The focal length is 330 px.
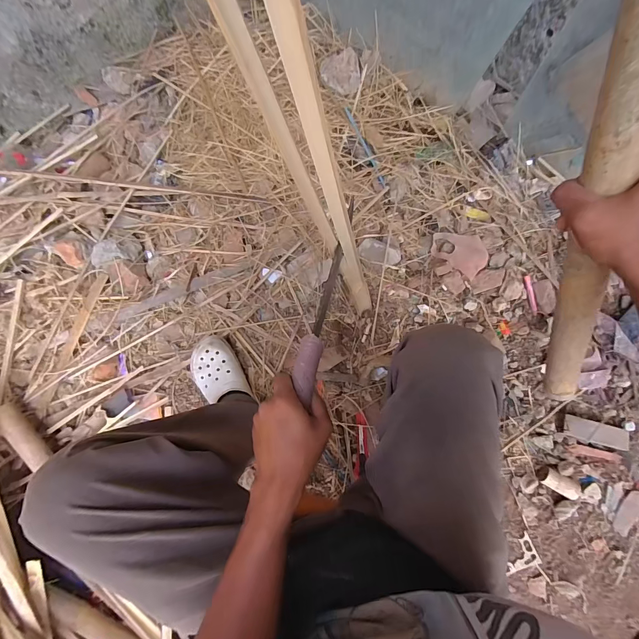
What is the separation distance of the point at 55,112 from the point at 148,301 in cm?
58.7

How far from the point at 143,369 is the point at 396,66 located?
0.989m

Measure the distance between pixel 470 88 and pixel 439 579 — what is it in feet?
3.233

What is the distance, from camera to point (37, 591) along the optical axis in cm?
61.9

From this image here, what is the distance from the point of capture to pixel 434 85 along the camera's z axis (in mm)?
841

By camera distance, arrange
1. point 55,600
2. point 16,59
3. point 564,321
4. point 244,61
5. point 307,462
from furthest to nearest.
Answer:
point 16,59
point 55,600
point 564,321
point 307,462
point 244,61

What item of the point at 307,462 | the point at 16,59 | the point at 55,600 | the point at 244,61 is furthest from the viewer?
the point at 16,59

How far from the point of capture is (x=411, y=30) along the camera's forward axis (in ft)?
2.617

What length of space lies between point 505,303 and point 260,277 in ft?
2.006

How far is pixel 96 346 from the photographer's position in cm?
75.9

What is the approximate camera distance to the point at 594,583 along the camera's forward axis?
711 mm

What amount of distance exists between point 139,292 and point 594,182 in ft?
2.708

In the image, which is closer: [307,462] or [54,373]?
[307,462]

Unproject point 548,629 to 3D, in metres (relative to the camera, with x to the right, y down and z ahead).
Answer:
(0.188, 0.254, 0.271)

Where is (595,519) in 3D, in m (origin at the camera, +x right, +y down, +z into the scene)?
(0.604, 0.438, 0.723)

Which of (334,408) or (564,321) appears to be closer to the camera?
(564,321)

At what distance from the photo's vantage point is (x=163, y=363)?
784 millimetres

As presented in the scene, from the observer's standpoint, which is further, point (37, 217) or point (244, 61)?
point (37, 217)

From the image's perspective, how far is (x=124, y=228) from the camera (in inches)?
32.11

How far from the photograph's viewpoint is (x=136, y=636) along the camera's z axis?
2.241 feet

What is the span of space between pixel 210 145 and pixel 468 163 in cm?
65.9

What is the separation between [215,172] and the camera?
33.05 inches

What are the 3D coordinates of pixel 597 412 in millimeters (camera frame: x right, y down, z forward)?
(631, 211, 750)
